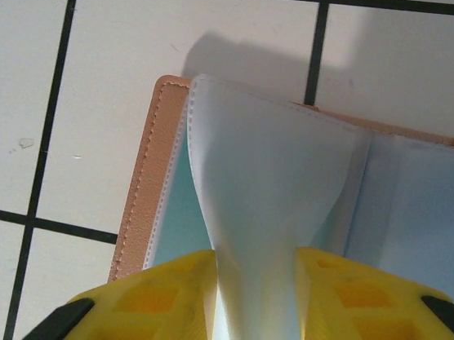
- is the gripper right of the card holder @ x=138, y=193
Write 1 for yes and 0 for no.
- 1
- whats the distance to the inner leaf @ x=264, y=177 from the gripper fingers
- I'd put it at 0.030 m.
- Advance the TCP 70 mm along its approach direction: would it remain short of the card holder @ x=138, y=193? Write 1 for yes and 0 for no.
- 0
